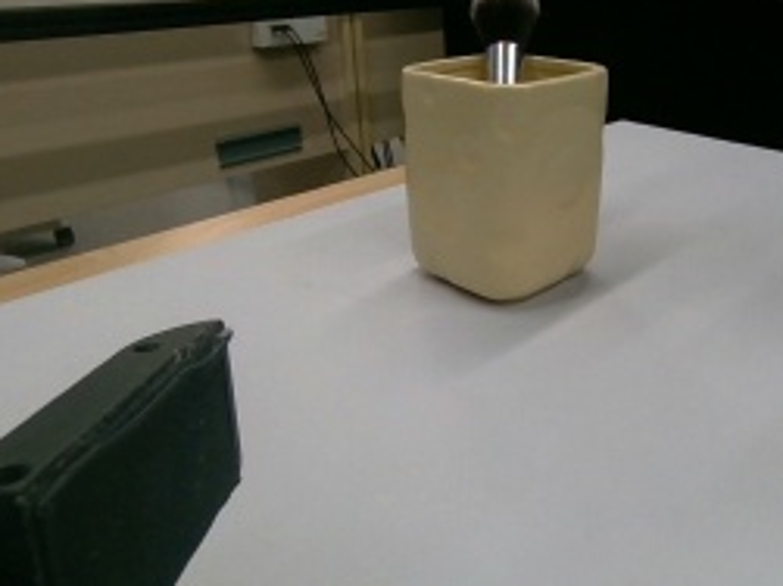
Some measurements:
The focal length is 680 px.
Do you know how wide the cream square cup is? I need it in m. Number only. 0.098
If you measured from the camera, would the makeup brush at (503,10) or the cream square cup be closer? cream square cup
